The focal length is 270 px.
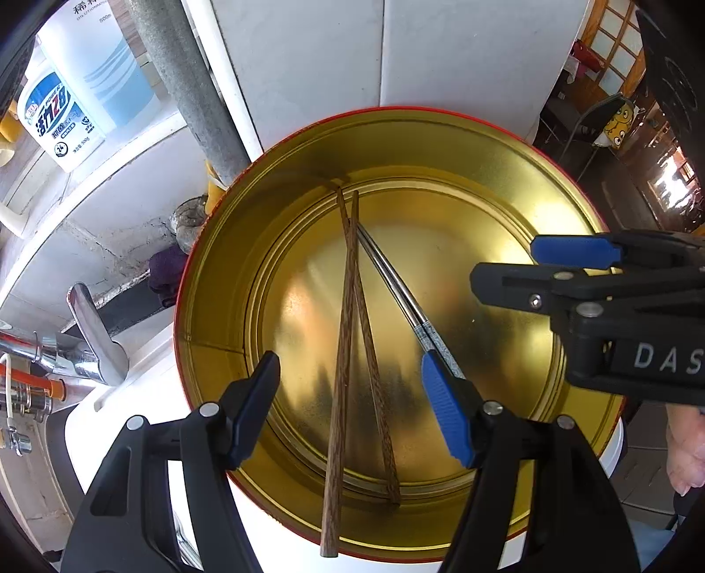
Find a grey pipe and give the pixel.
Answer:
(185,79)

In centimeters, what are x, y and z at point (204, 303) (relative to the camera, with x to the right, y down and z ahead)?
(-8.4, 0.8, 14.0)

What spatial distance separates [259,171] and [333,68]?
7.7 centimetres

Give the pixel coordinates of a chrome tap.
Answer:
[93, 335]

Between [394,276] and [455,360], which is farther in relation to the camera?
[394,276]

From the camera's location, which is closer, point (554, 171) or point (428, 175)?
point (554, 171)

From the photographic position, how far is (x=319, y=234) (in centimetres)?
21.8

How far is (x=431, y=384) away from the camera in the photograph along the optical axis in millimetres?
105

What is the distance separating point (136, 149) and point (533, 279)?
0.903ft

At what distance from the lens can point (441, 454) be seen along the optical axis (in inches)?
6.14

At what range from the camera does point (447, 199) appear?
0.219 metres

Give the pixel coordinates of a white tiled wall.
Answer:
(353, 53)

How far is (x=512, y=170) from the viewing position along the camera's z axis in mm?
171

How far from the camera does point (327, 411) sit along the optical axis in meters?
0.174

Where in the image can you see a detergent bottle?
[62, 115]

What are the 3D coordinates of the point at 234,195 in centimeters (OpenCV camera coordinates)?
(-6.7, -5.4, 14.1)

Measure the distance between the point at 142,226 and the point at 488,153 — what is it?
0.333 m

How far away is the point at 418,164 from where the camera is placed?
208 mm

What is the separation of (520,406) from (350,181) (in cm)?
23.2

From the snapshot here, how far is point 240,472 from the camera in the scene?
96 mm
